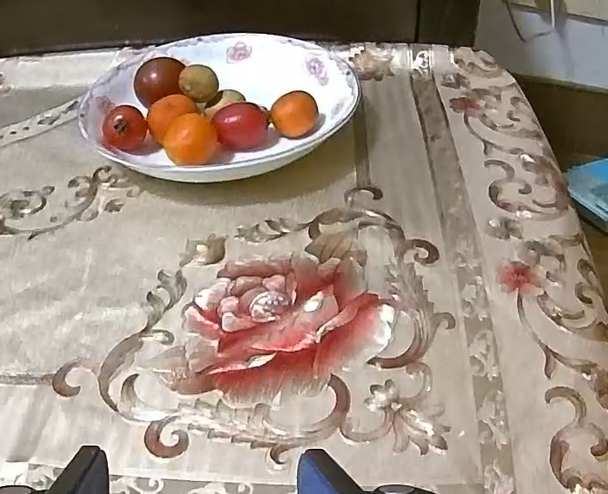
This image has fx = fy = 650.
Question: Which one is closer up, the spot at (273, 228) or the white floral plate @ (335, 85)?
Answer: The spot at (273, 228)

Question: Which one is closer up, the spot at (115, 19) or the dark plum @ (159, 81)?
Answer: The dark plum @ (159, 81)

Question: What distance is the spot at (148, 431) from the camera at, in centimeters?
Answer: 25.2cm

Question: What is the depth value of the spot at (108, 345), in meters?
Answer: 0.287m

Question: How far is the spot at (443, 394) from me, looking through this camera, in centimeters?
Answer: 26.4cm

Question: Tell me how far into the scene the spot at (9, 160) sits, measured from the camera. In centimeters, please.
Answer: 40.8cm

